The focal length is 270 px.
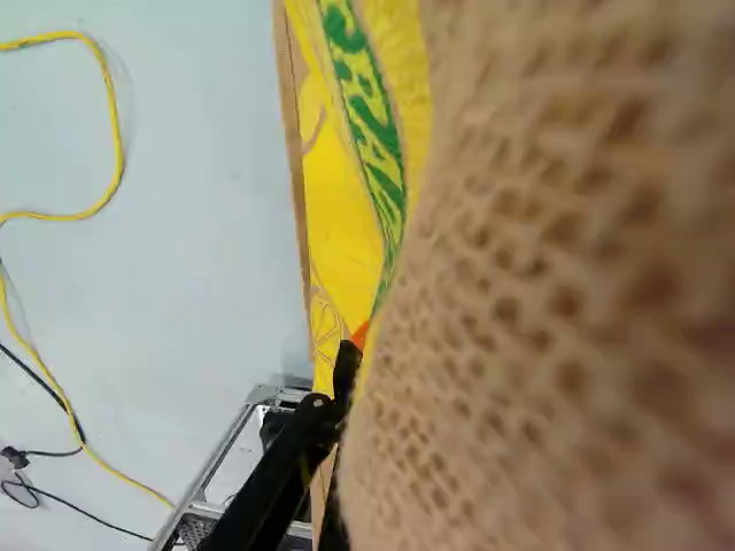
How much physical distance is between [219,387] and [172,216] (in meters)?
0.472

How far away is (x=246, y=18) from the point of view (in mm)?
413

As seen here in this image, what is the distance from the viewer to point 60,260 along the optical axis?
0.659 metres

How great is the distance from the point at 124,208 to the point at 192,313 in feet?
0.882

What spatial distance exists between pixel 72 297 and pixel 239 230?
1.805ft

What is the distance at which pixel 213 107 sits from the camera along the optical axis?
474 mm

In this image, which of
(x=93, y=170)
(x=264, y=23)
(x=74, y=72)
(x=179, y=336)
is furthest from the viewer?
(x=179, y=336)

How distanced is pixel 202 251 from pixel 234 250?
7.7 centimetres

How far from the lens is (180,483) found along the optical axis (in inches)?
39.58

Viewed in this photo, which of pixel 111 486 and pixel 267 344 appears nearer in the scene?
pixel 267 344

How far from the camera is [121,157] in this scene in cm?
53.1

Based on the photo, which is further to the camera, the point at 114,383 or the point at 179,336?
the point at 114,383

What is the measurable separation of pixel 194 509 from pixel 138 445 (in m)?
0.787

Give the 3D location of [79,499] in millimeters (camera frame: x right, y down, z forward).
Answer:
(-1359, 968, 1186)

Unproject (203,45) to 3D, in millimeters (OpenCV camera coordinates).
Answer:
(-282, -396, 434)

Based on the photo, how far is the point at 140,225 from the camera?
592 mm

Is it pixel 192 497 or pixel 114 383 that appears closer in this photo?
pixel 192 497

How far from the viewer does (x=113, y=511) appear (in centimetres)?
118.9

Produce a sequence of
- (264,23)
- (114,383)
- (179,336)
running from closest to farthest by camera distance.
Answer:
(264,23)
(179,336)
(114,383)

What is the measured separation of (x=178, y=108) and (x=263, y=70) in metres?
0.177

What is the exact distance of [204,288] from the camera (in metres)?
0.641

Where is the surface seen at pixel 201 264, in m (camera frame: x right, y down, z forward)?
(-0.394, -0.053, 0.614)

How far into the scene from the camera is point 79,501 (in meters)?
1.191
